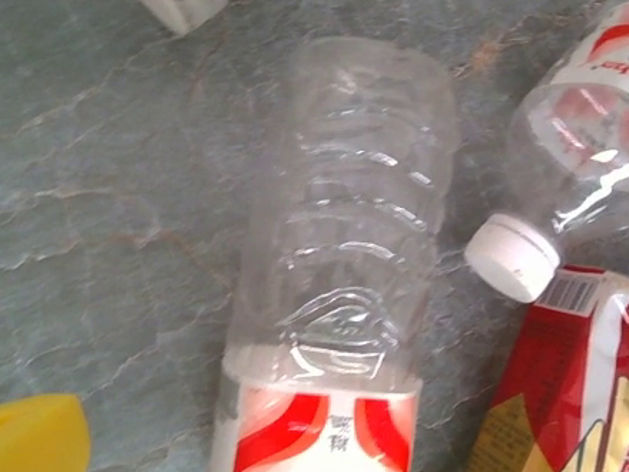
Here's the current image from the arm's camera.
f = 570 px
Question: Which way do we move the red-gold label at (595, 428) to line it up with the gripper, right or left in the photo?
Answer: left

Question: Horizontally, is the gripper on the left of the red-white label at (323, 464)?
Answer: no

